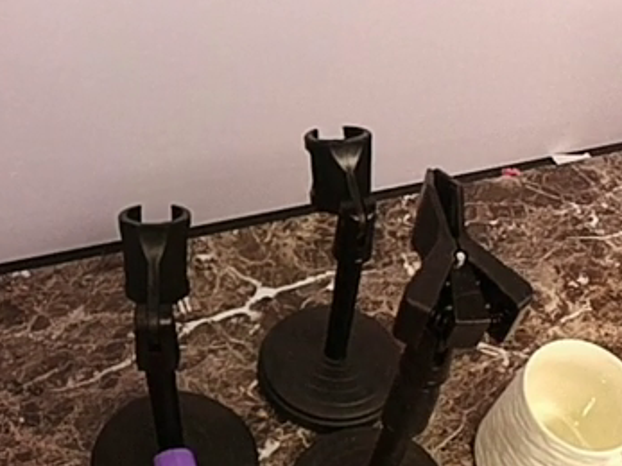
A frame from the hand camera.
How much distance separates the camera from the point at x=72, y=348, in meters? About 0.452 meters
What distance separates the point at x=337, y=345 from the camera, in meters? About 0.433 meters
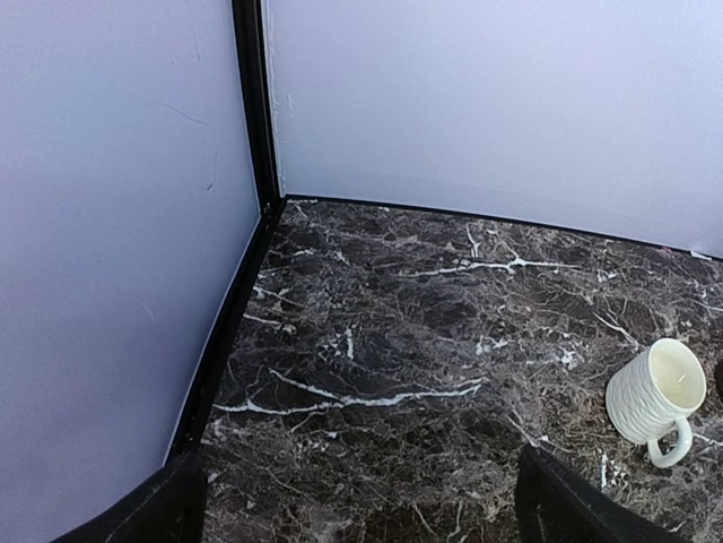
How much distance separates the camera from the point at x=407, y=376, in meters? About 0.399 meters
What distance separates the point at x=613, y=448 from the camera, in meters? About 0.329 meters
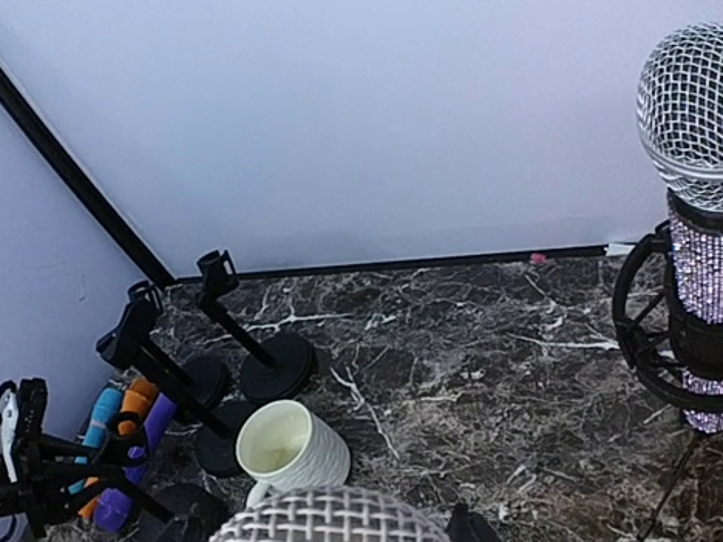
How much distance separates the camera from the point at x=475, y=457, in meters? About 0.501 meters
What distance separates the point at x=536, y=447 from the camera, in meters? About 0.480 meters
